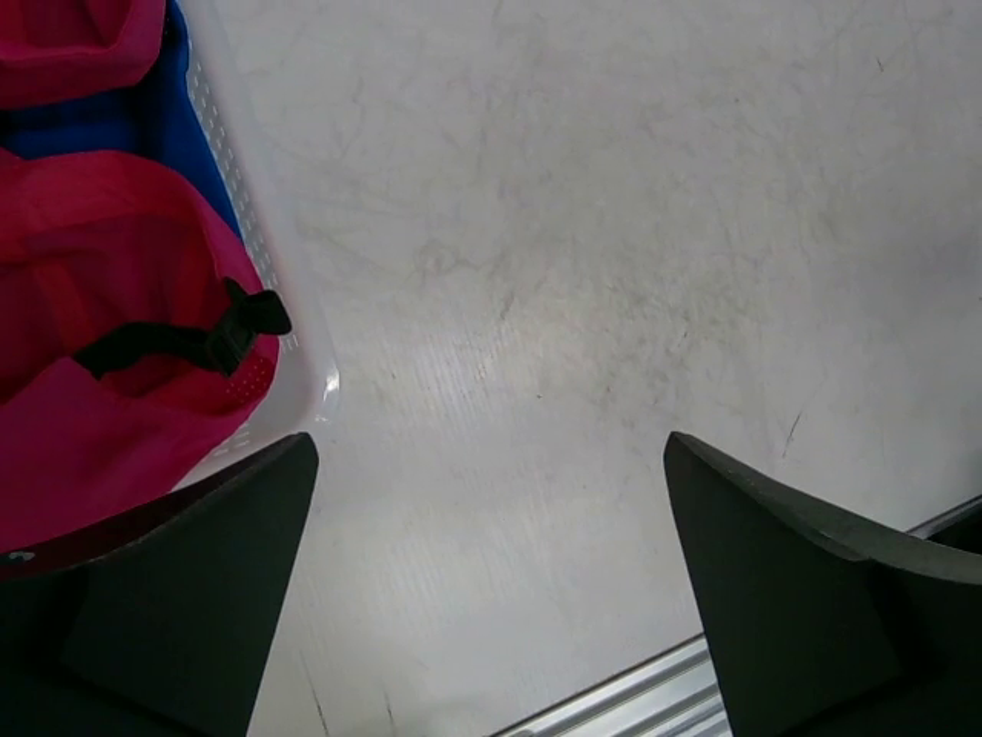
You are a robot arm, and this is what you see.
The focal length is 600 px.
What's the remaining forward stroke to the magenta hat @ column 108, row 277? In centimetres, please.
13.8 centimetres ahead.

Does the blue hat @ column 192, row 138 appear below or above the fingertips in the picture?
The blue hat @ column 192, row 138 appears above the fingertips in the picture.

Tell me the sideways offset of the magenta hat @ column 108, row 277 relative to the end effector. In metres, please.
Roughly 0.185 metres left for the magenta hat @ column 108, row 277.

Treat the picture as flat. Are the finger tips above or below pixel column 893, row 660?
In the picture, the finger tips are above pixel column 893, row 660.

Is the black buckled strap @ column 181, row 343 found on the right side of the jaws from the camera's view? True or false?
False

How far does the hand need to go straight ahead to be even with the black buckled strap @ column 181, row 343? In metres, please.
0.072 metres ahead.

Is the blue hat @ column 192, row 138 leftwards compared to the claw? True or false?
True

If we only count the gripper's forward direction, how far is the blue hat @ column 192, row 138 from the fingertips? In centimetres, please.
Roughly 17.6 centimetres ahead of the tips.

